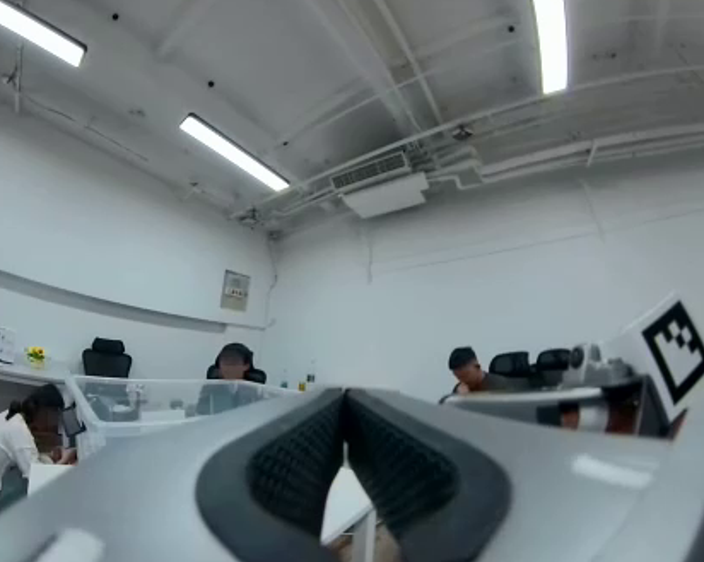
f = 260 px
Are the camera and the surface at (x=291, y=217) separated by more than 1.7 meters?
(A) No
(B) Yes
B
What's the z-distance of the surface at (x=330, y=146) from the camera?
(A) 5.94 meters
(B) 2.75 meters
B
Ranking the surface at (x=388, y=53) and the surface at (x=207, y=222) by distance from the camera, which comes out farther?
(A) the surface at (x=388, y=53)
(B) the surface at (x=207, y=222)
B
